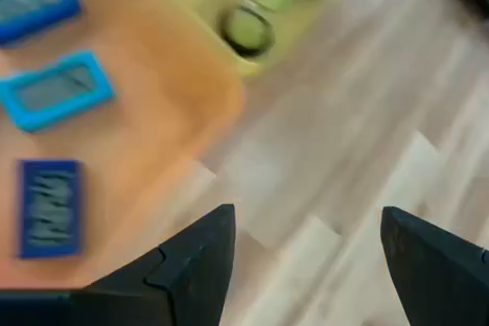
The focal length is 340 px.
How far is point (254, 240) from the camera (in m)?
0.28
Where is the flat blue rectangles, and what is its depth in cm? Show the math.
Pixel: (50, 85)
Edges: (45, 67), (63, 119)
Size in the image = √((63 − 45)² + (119 − 67)²) = 55 px
Physical size ≈ 3.6 cm
Depth = focal length × physical size ÷ size in the image = 340 × 3.6 ÷ 55 = 22.3 cm
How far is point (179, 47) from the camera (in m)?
0.27
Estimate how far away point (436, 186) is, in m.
0.35
